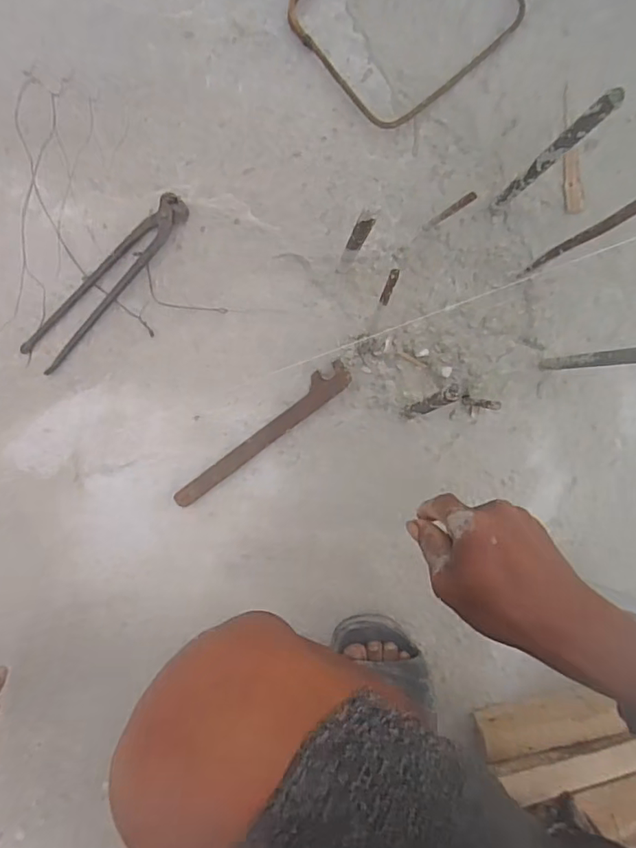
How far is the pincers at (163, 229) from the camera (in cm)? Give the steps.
Edges: (175, 194), (26, 354)
True size parallel to the image plane: about 24.1 cm
Size in pixels = sqrt((175 - 26)^2 + (354 - 194)^2) = 219 px
Focal length: about 540 px
Distance = focal length * true size / size in pixels = 540 * 24.1 / 219 = 59.4 cm
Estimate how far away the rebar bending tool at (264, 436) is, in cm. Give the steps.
Edges: (175, 501), (347, 368)
True size parallel to the image plane: about 24.7 cm
Size in pixels = sqrt((347 - 175)^2 + (501 - 368)^2) = 217 px
Distance = focal length * true size / size in pixels = 540 * 24.7 / 217 = 61.5 cm
